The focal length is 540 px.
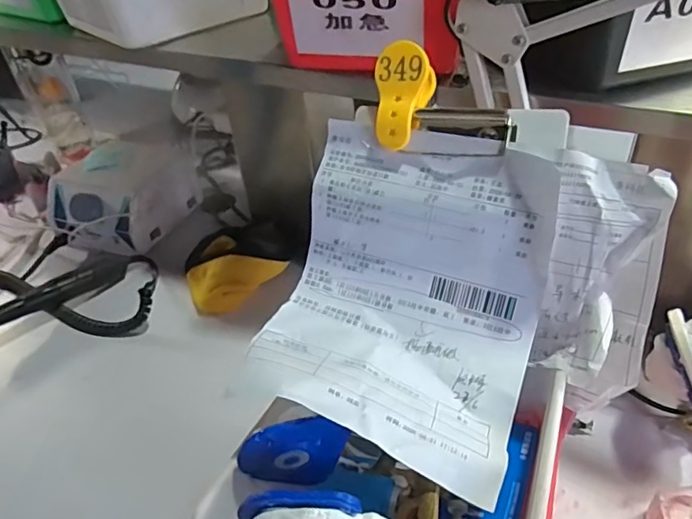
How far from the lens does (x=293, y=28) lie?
1.382 feet

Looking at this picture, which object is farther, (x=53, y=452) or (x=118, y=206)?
(x=118, y=206)

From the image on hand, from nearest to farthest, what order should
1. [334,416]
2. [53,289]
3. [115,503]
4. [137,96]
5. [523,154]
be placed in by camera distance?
[334,416], [523,154], [115,503], [53,289], [137,96]

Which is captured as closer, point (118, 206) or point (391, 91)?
point (391, 91)

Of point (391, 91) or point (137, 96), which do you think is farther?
point (137, 96)

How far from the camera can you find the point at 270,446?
0.861 feet

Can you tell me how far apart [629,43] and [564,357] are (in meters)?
0.211

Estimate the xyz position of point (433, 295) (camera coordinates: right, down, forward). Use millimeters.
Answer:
(54, 22, 323)

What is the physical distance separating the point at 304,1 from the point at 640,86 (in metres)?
0.249

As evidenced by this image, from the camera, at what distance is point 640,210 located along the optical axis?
285mm

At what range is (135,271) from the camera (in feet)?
2.090

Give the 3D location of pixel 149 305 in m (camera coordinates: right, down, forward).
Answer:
(-0.197, 0.048, 0.568)

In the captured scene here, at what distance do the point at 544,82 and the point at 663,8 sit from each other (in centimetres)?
8.3

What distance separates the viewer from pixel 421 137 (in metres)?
0.313

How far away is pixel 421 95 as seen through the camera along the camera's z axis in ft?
1.070

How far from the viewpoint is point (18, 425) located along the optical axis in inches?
19.10

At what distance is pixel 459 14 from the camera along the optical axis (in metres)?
0.363

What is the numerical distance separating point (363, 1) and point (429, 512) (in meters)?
0.336

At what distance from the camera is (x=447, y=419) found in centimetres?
27.3

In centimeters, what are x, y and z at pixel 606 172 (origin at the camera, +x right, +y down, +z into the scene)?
(14.2, -4.8, 28.5)

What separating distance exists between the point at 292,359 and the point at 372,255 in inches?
3.42

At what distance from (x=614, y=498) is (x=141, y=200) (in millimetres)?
559

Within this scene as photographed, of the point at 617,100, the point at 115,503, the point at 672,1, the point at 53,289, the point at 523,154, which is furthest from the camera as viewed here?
the point at 53,289
